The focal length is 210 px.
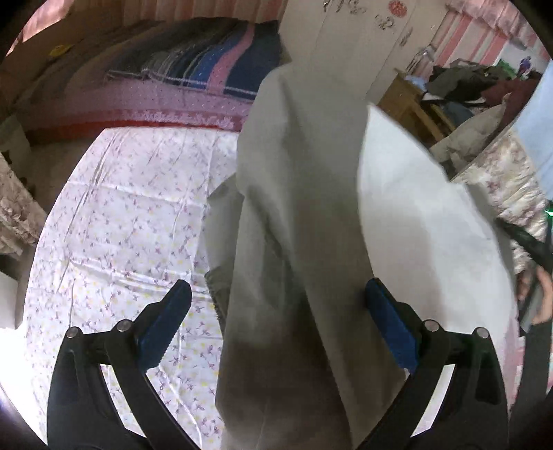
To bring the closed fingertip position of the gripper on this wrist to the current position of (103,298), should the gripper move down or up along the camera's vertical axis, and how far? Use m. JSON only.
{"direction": "down", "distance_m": 0.029}

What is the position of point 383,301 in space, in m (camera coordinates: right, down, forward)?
(0.050, 0.037, 0.087)

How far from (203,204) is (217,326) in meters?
0.112

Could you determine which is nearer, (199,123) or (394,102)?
(199,123)

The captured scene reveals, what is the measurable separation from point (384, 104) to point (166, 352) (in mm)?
2146

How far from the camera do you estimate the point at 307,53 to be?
168.7cm

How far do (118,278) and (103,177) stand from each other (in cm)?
12.2

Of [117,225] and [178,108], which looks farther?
[178,108]

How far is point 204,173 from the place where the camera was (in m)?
0.212

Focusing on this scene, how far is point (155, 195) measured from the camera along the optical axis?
186 millimetres

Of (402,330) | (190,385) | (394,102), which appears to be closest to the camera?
(402,330)

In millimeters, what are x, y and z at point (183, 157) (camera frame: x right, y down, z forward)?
(-105, -73, 216)

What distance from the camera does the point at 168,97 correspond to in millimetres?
809

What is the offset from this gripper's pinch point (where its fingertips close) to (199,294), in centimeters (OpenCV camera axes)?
(-6.2, 2.3, 2.6)

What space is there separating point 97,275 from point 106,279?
0.012 meters

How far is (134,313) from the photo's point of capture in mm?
132

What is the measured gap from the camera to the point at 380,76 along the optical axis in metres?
1.773

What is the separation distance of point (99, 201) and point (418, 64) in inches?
103.37

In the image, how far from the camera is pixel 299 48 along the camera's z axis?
5.388 ft

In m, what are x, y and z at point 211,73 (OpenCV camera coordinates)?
(-0.299, -0.677, 0.765)

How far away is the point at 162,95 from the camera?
0.794 meters

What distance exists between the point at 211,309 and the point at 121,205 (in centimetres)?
13.5

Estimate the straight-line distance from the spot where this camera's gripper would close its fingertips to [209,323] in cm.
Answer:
7.1

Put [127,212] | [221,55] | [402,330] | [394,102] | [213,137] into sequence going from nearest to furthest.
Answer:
[402,330] → [127,212] → [213,137] → [221,55] → [394,102]

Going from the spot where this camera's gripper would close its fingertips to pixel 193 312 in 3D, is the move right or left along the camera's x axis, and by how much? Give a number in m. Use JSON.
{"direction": "left", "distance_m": 0.066}

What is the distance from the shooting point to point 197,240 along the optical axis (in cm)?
17.8

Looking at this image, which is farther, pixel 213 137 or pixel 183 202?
pixel 213 137
